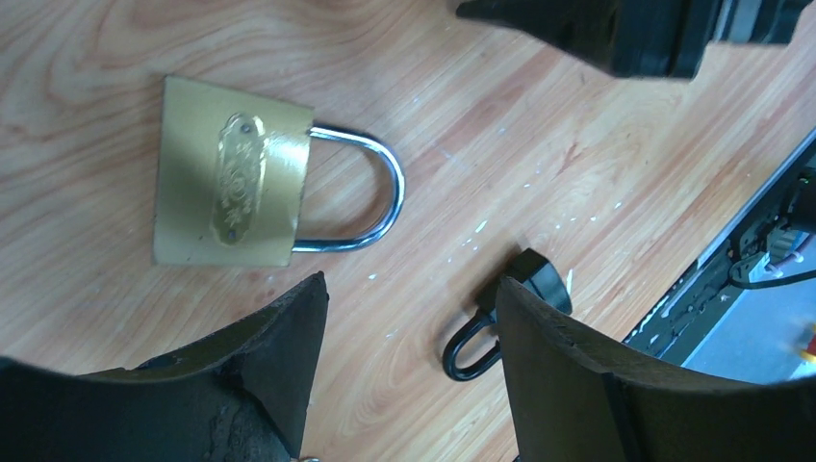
Q1. How far off are the gripper fingertips from the brass lock near 231,188?
A1. Approximately 7.4 centimetres.

